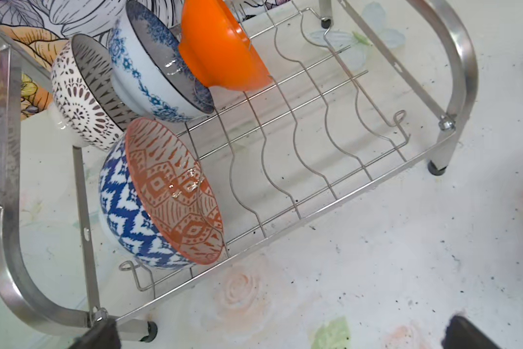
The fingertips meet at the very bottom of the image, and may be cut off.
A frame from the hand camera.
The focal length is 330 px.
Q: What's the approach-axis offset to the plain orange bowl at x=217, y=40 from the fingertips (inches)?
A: around 8.8 in
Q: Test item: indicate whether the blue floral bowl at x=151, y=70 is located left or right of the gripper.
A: left
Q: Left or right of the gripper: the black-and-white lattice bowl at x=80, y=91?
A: left
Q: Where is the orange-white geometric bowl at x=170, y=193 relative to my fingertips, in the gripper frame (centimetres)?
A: 9.9 cm to the left, then 8.1 cm down, then 19.3 cm forward
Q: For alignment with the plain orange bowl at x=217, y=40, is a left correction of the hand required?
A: yep
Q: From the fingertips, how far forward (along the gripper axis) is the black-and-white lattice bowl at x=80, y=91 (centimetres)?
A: around 19.3 cm
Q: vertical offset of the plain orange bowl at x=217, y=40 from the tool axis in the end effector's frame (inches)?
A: 1.6 in up
